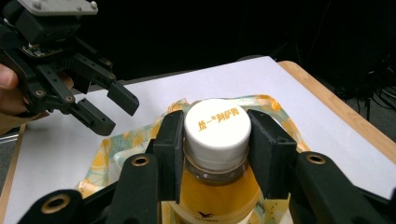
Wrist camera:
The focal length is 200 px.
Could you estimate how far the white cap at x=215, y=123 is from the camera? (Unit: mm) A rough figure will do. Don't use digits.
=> ninety-two millimetres
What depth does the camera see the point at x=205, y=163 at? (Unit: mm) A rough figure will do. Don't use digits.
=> eighty-eight millimetres
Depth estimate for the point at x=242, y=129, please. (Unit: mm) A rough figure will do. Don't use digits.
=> eighty-nine millimetres
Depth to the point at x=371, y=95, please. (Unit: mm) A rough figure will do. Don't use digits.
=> one thousand three hundred thirty-two millimetres
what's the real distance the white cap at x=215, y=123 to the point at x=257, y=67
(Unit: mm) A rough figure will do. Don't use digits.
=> three hundred ninety-seven millimetres
